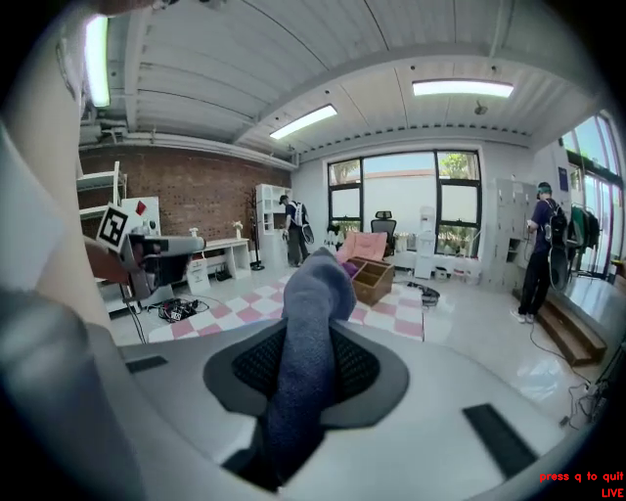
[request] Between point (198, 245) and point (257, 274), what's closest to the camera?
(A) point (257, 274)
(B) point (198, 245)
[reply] (B)
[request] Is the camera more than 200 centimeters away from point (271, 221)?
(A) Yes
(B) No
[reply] (A)
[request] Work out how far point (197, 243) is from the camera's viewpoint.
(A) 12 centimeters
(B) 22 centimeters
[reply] (B)
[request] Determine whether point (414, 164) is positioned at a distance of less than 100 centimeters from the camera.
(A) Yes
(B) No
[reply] (B)
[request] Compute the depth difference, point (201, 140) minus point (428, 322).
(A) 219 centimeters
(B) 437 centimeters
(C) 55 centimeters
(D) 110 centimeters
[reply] (C)
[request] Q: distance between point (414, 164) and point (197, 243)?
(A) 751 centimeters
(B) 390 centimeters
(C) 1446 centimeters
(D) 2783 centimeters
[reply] (B)
